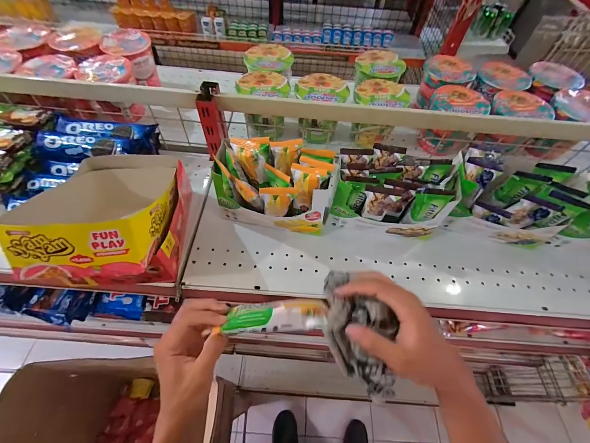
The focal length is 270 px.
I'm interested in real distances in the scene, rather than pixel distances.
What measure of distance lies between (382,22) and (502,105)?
142.7cm

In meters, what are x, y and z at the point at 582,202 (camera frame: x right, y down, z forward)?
(0.399, -0.026, 0.379)

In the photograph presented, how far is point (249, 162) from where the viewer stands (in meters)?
0.40

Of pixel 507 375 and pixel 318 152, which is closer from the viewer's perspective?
pixel 318 152

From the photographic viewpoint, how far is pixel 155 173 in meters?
0.52

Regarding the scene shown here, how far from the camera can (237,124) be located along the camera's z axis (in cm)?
65.0

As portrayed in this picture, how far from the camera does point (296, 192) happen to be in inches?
15.74

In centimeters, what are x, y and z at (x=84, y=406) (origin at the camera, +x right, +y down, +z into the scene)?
(-55.2, 48.4, 71.7)

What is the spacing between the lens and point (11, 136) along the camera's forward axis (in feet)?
1.57

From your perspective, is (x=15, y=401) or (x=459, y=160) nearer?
(x=459, y=160)

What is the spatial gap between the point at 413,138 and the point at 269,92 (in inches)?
13.17

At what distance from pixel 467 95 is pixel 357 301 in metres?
0.50

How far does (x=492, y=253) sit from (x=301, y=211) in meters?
0.35

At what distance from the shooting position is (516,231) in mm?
441

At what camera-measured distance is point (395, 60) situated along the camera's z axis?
61.5 centimetres

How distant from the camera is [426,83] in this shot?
2.002ft

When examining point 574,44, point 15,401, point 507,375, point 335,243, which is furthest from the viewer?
point 507,375

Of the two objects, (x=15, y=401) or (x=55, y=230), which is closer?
(x=55, y=230)

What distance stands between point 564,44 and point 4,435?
1.60 m

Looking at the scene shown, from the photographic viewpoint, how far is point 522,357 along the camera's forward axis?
0.73m

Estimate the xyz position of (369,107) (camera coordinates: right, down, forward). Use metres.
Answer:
(0.141, -0.216, 0.515)

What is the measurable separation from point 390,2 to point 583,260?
165.5cm

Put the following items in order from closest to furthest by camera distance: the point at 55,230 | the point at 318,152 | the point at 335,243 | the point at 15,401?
the point at 55,230 < the point at 318,152 < the point at 335,243 < the point at 15,401
